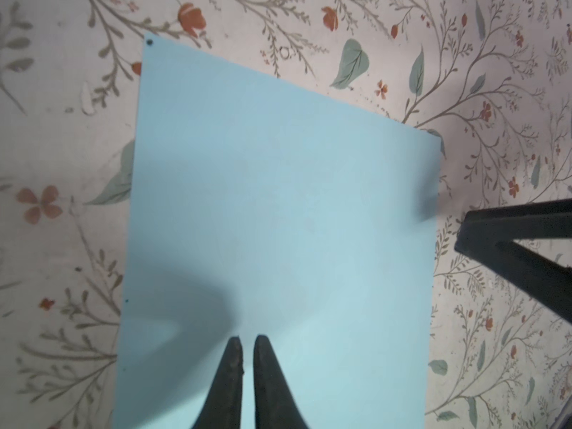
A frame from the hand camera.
estimated depth of point [100, 316]: 0.079 m
distance camera to point [18, 361]: 0.066 m
estimated 3D distance, point [74, 58] to point [350, 245]: 0.147 m
point [74, 58] depth from viewpoint: 0.073 m
